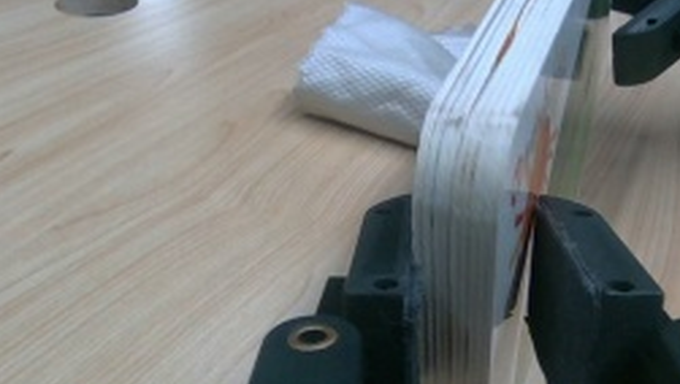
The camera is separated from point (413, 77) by 28.1 cm.
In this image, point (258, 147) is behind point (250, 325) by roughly 8.5 cm.
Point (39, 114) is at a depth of 30.4 cm.
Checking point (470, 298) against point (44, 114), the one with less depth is point (470, 298).
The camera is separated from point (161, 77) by 34.0 cm.
